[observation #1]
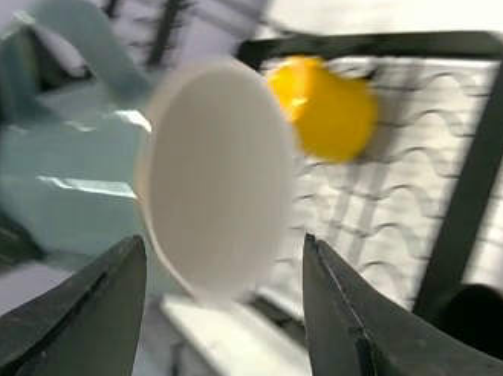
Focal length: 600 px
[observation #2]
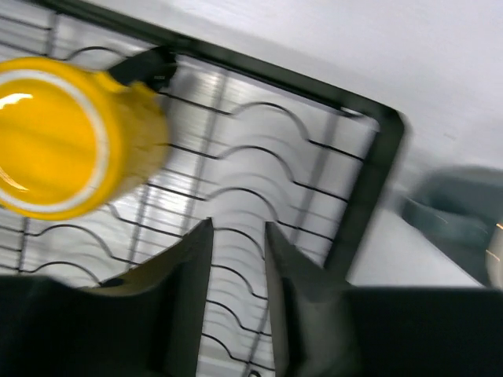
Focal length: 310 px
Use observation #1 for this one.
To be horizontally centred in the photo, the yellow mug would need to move left.
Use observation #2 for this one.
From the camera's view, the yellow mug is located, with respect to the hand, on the left.
